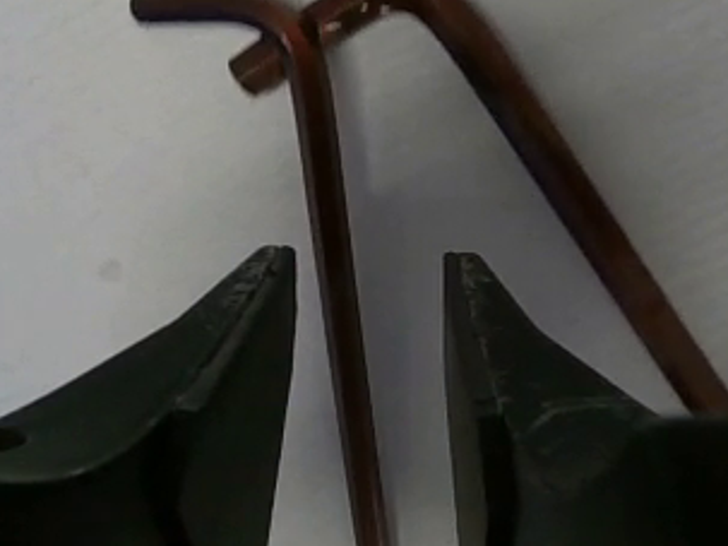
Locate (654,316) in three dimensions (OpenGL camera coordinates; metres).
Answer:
(0.053, -0.008, -0.171)

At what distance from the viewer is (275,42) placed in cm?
15.9

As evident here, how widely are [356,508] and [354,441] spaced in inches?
0.64

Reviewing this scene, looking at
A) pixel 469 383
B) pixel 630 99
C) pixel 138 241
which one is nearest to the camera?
pixel 469 383

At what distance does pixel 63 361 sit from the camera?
19.3 centimetres

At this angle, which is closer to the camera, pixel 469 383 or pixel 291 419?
pixel 469 383

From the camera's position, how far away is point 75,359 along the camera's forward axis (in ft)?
0.632

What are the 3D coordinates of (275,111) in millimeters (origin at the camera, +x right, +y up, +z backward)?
(-16, 29, -167)

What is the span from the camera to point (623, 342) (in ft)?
0.579

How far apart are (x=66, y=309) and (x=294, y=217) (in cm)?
5.0

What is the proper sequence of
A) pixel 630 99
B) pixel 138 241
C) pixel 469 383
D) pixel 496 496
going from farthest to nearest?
pixel 138 241 > pixel 630 99 > pixel 469 383 > pixel 496 496

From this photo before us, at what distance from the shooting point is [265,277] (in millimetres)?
128

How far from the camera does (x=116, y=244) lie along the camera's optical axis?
181 millimetres

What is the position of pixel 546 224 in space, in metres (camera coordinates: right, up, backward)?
(0.033, 0.009, -0.169)

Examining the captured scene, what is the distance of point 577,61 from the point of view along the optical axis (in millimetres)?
157

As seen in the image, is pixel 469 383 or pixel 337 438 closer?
pixel 469 383

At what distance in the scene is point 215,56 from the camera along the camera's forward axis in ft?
0.539

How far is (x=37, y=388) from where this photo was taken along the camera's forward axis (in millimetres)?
197

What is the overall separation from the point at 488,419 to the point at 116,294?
0.118 m

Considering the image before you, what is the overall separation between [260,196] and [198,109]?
1.9cm

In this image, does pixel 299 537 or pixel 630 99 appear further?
pixel 299 537

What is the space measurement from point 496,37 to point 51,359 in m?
0.108
